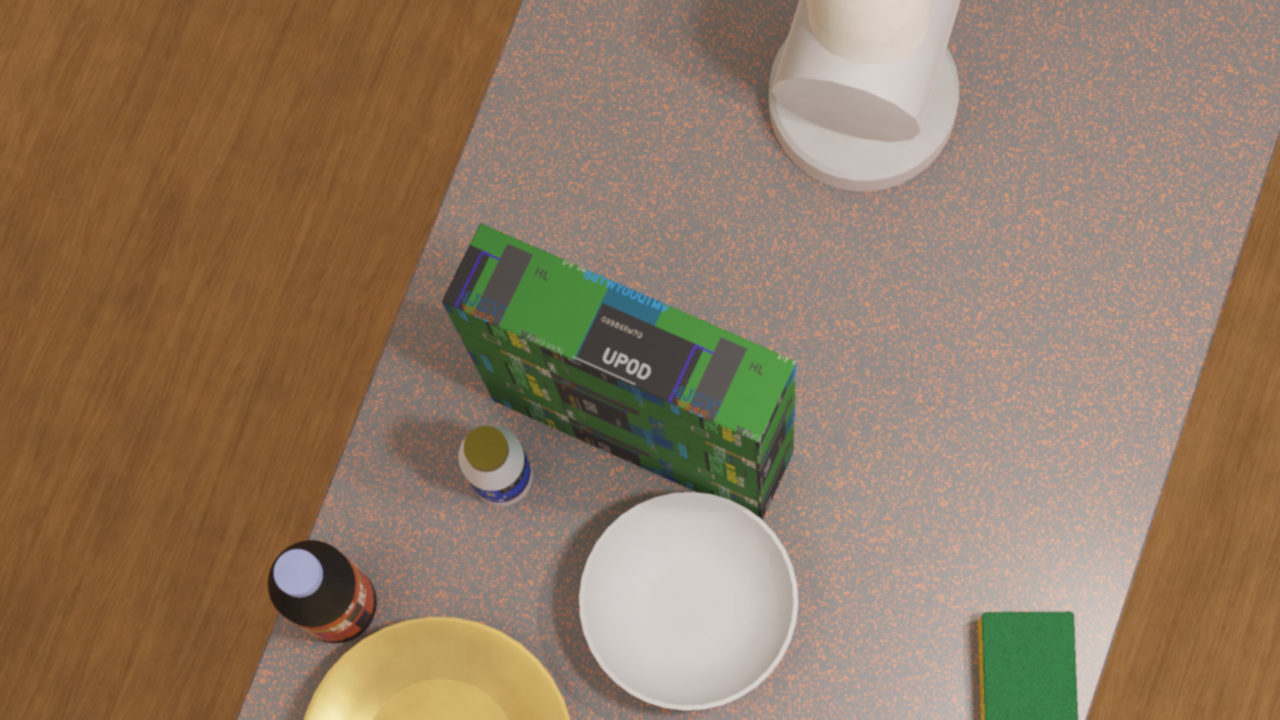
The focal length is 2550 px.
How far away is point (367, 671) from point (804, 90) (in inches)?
20.05

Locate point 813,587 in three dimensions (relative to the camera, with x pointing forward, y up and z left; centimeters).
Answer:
(181.4, -16.2, -12.3)

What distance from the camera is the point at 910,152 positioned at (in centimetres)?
184.5

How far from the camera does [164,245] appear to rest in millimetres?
2877

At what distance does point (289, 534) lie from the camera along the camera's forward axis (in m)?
2.795

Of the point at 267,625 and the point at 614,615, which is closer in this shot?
the point at 614,615

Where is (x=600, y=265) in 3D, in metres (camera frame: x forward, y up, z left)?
(1.875, 0.069, 0.029)

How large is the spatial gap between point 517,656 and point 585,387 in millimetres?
257

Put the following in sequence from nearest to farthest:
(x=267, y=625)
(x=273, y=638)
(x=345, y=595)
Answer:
(x=345, y=595), (x=273, y=638), (x=267, y=625)

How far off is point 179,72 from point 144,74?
4.0 centimetres

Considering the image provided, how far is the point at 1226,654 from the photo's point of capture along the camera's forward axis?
2712 millimetres

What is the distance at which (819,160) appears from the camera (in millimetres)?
1848

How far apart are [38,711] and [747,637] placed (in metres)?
1.224

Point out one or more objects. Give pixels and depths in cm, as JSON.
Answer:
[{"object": "box", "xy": [625, 370], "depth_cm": 155.2}]

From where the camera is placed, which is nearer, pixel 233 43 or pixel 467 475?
pixel 467 475

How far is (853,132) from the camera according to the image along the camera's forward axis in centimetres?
177.8

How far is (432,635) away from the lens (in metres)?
1.801

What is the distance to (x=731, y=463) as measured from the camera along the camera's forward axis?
1652 mm
